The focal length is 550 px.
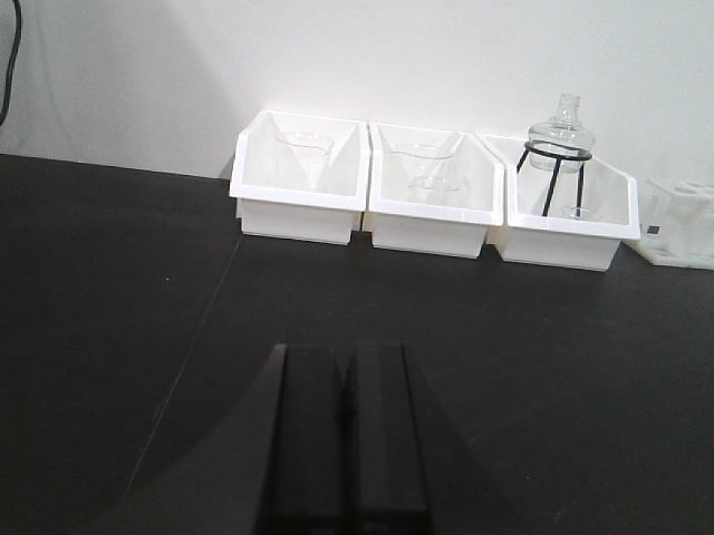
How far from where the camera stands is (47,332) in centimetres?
43.6

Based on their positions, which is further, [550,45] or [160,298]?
[550,45]

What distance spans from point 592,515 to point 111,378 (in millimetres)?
324

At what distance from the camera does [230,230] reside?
26.22 inches

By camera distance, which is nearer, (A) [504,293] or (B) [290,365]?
(B) [290,365]

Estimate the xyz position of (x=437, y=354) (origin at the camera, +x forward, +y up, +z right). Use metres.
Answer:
(0.469, -0.093, 0.080)

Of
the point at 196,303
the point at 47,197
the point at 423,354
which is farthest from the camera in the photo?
the point at 47,197

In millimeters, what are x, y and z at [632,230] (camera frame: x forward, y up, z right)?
(642, 18, 332)

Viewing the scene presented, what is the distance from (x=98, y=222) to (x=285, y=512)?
24.95 inches

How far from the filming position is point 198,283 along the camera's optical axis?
1.754 feet

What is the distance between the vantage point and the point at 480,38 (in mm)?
769

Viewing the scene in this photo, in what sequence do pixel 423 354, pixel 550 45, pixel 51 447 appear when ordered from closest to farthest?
1. pixel 51 447
2. pixel 423 354
3. pixel 550 45

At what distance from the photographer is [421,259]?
65.2 cm

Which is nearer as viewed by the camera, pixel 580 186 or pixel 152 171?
pixel 580 186

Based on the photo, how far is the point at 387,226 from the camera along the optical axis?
653mm

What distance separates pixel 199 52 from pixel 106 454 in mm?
597

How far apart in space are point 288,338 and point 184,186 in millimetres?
406

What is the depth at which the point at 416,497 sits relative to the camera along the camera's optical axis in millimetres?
74

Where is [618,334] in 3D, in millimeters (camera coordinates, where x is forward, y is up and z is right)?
(539, -86, 266)

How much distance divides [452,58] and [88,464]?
671 mm

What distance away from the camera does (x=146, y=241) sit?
0.612 m

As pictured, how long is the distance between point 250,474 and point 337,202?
55.5 centimetres

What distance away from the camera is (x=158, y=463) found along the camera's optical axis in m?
0.329
